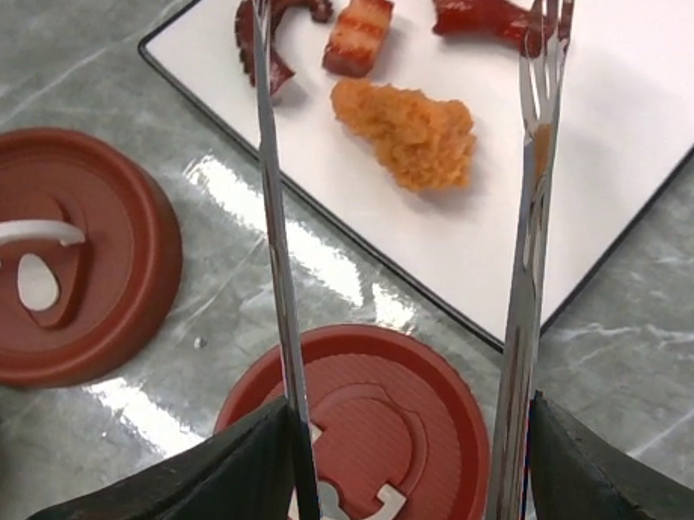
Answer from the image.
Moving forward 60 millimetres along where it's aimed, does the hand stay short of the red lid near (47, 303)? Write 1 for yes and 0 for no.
1

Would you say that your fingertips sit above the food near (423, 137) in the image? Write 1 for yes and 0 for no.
0

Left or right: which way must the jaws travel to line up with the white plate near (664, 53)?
Right

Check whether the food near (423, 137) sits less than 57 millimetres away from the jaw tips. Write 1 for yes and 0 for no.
0

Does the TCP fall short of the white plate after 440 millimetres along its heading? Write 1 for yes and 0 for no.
0

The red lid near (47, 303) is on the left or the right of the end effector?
Left

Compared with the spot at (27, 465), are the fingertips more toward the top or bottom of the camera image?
Top

